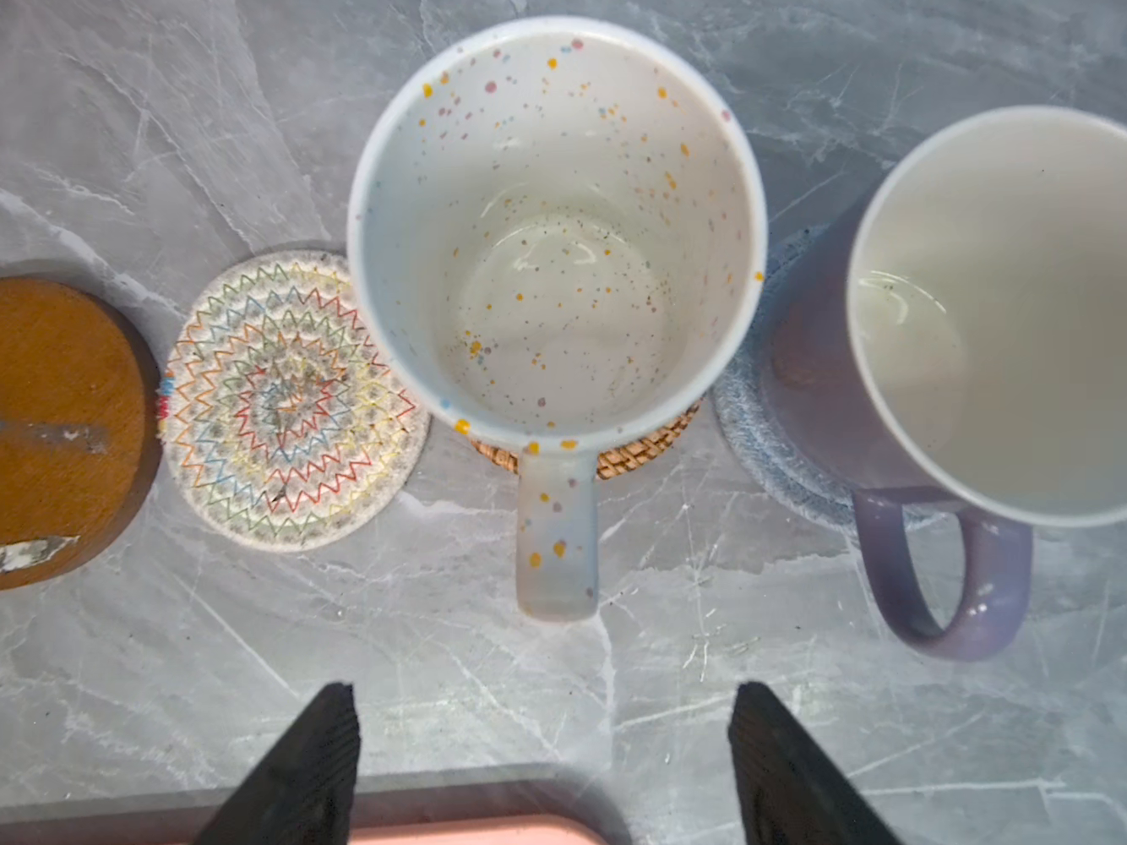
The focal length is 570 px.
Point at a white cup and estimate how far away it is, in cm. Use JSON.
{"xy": [558, 201], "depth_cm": 20.2}
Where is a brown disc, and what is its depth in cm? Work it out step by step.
Pixel: (7, 448)
Opposite edges: (2, 279), (13, 586)
Size in pixels = √((13 - 2)² + (586 - 279)²) = 307 px
Physical size ≈ 10.8 cm
Distance = focal length · physical size / size in pixels = 570 · 10.8 / 307 = 20.1 cm
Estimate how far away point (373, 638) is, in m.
0.210
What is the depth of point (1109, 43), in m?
0.227
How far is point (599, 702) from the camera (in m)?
0.205
